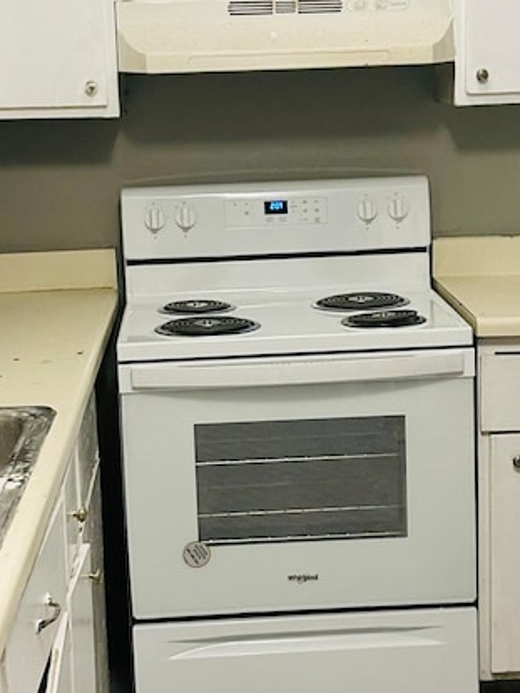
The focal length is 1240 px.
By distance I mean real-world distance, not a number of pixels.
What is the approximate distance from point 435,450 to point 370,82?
3.31 ft

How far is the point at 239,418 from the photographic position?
2741mm

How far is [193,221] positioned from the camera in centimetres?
313

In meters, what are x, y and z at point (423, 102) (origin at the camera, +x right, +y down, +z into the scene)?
(0.43, -0.64, 3.19)

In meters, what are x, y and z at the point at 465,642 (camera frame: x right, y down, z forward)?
(0.46, 0.66, 2.83)

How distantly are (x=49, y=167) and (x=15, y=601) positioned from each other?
1.92 metres

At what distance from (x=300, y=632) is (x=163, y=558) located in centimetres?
35

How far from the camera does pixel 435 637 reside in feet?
9.28

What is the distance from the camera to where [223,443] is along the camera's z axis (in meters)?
2.76

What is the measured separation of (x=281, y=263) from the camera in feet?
10.4

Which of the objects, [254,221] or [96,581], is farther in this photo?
[254,221]

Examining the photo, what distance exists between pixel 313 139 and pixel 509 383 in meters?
0.87

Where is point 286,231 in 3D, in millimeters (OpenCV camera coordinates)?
(68, -293, 3145)

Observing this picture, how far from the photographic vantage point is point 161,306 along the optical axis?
3.10 metres

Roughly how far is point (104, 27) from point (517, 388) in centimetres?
125

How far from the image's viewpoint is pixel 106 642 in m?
2.90

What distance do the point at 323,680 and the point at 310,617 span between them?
144 millimetres

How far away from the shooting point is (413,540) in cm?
279

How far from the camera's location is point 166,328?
2.85 meters
